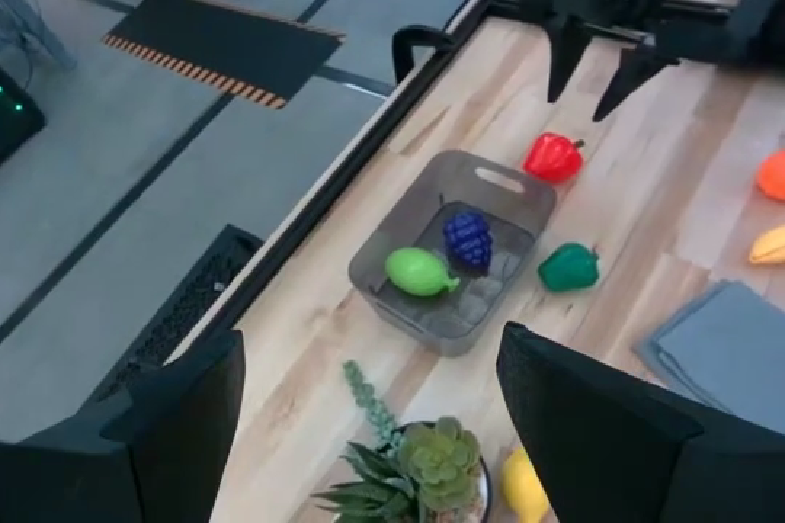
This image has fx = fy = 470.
Query: Need to move the gripper away from the light green fruit near <415, 269> — which way sideways should it go?
Result: Left
Query: For moving the potted plant to the light green fruit near <415, 269>, state the direction in the image: up or down.
Result: Up
Query: Does the straight-line distance between the gripper's fingertips and the dark green pepper exceed 0.2 m? (Y/N)
Result: Y
Query: Going sideways, which direction moves the gripper toward the potted plant: right or left?
Result: Right
